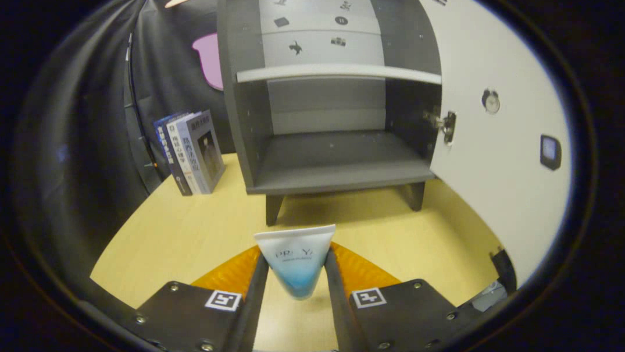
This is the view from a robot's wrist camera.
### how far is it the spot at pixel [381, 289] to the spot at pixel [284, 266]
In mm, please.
Looks like 72 millimeters.

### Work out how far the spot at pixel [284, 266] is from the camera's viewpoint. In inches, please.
4.7 inches.

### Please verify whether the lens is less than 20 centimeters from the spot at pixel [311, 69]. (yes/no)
No.

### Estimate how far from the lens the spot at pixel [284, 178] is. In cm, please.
Roughly 37.5 centimeters.

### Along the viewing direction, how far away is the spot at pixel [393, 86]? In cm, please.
Around 48.8 centimeters.

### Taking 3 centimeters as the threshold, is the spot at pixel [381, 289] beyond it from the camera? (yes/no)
Yes.

